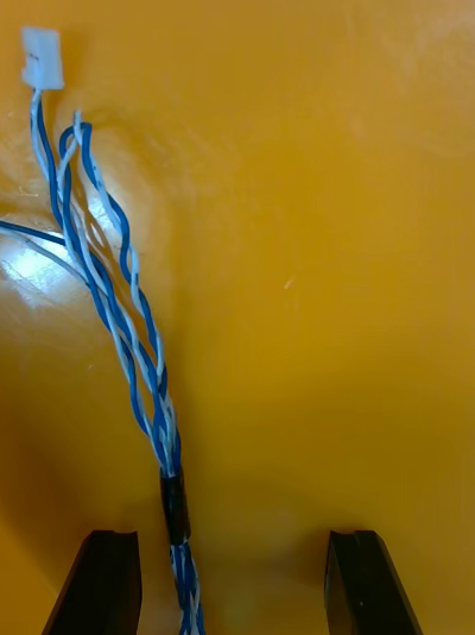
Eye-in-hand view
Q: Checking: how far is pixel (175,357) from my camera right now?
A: 3.7 in
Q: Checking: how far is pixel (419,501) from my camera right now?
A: 3.8 in
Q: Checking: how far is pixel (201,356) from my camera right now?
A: 3.7 in
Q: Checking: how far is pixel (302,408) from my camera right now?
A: 3.7 in
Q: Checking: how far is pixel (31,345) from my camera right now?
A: 3.9 in
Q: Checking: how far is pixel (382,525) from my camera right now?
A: 3.9 in
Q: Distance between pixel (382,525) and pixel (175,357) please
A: 2.3 in
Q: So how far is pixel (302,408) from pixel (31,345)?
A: 2.3 in
